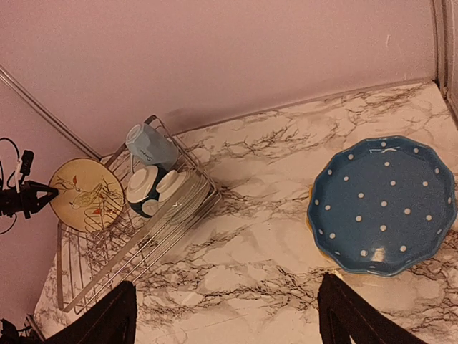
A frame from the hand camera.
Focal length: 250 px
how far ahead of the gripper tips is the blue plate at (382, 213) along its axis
~0.145 metres
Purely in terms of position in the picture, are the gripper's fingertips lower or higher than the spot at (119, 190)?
Lower
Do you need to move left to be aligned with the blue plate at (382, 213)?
No
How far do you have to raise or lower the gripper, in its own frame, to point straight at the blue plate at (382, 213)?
Down by 0.072 metres
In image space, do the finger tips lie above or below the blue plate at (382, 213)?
Below
